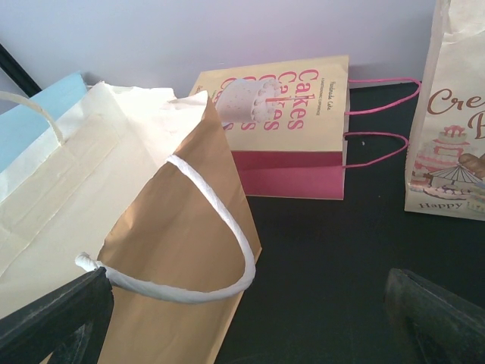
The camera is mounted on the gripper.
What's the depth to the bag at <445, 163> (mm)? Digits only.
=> 309
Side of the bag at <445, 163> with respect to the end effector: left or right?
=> right
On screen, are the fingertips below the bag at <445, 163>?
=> yes
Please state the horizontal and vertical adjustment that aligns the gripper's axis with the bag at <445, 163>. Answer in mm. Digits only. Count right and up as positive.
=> 210, -45
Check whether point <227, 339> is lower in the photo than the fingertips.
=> yes
